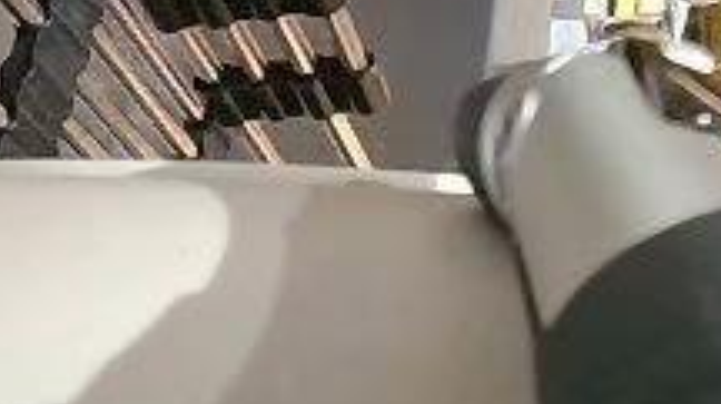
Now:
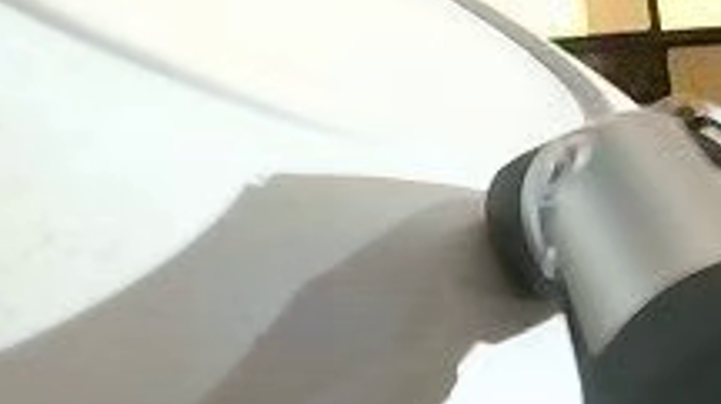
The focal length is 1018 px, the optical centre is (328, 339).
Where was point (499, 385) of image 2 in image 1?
out of view
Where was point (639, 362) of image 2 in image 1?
on the gripper
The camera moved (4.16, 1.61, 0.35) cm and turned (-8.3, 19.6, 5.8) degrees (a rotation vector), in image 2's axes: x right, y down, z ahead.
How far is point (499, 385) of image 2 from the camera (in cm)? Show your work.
Same point in image 1: out of view, so can't triangulate
Depth by eye: about 10.0 cm
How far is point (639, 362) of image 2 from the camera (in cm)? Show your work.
Same point in image 1: it moves with the camera, so can't triangulate
Depth by eye: about 6.4 cm
